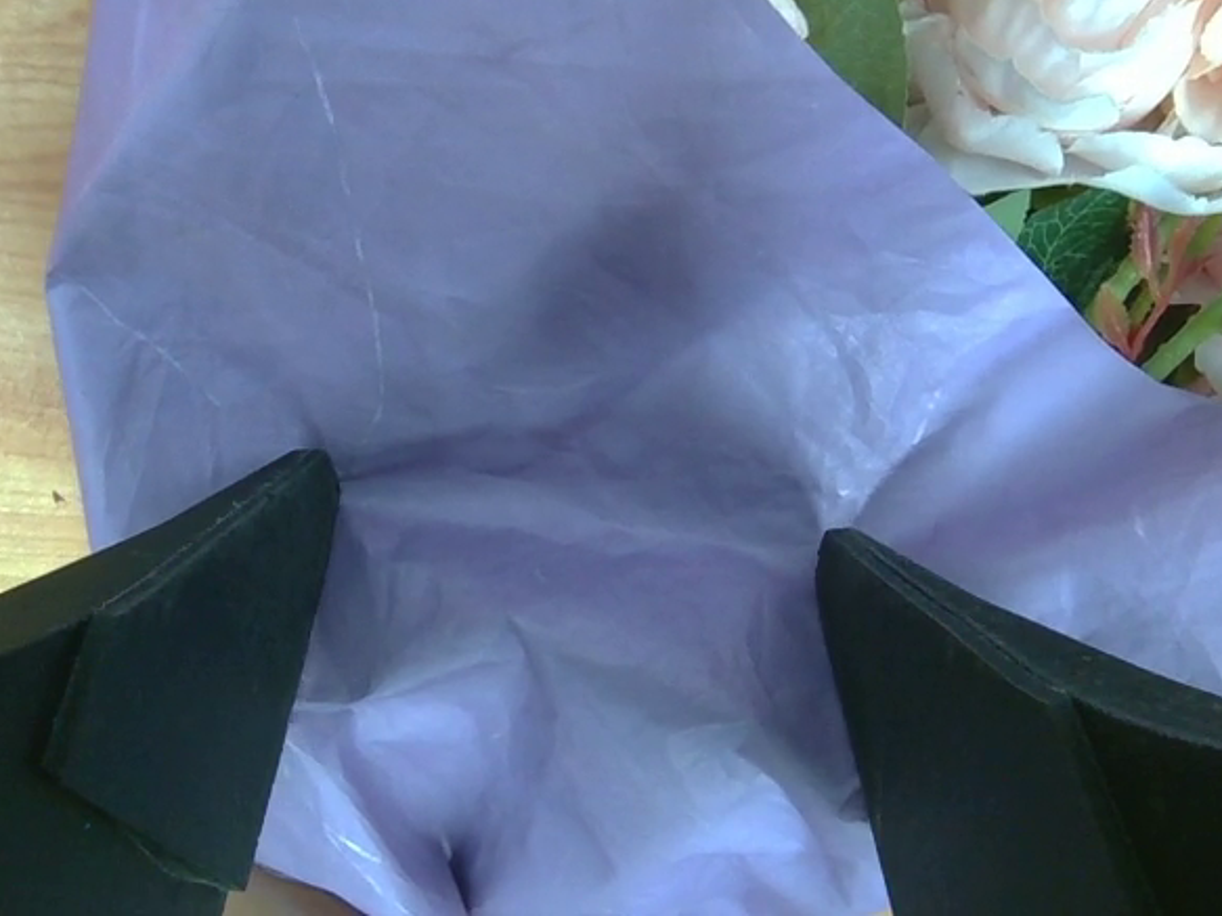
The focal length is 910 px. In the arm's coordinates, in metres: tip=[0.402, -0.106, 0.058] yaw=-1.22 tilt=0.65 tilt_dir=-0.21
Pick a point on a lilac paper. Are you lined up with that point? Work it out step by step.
Lilac paper: at (508, 240)
Where the gripper would land if lowered straight down: (560, 534)
Error right in the image: about -0.006 m
Error up in the image: about 0.048 m
Image right, in the arm's axes = (cos(yaw), sin(yaw)) = (cos(-1.22), sin(-1.22)) = (0.344, -0.939)
Image up, in the arm's axes = (-sin(yaw), cos(yaw)) = (0.939, 0.344)
Move = error right * image right + error up * image up = -0.006 * (0.344, -0.939) + 0.048 * (0.939, 0.344) = (0.043, 0.022) m
Target = tip + move = (0.402, -0.106) + (0.043, 0.022) = (0.445, -0.084) m
Distance to move = sqrt(0.043^2 + 0.022^2) = 0.048 m
Lined up (within 0.02 m)? 0.048 >= 0.02, so no
